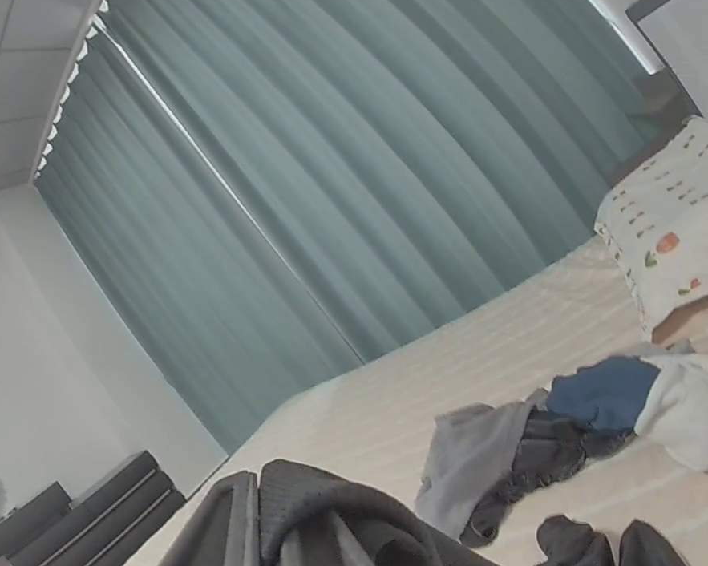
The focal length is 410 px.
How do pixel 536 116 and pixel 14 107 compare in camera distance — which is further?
pixel 14 107

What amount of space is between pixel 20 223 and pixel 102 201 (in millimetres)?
869

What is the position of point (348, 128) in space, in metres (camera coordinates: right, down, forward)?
(-0.008, -0.654, 1.719)

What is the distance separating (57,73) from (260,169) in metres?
1.69

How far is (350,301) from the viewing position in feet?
6.75

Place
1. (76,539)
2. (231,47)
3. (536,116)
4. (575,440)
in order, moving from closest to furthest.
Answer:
(575,440)
(536,116)
(231,47)
(76,539)

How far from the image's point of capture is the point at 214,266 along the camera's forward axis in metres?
2.32

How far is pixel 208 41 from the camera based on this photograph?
175.8 centimetres

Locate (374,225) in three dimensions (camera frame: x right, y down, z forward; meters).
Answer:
(0.092, -0.252, 1.858)

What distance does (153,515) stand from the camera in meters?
2.43

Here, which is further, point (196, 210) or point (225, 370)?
point (225, 370)

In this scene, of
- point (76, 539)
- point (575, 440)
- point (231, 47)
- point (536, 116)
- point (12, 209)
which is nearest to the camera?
point (575, 440)

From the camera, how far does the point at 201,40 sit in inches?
69.65

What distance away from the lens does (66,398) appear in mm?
2589

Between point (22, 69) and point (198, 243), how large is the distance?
63.17 inches

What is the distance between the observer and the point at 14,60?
170.5cm

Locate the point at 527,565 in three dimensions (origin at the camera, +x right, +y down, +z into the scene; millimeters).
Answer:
(235, 353, 471)

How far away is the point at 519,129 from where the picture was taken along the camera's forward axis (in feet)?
4.91

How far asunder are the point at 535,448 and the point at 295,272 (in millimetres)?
1659

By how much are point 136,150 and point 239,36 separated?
100.6cm

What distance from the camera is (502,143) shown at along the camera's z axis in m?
1.54

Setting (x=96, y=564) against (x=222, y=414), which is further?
(x=222, y=414)

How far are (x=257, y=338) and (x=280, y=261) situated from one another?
0.56 m
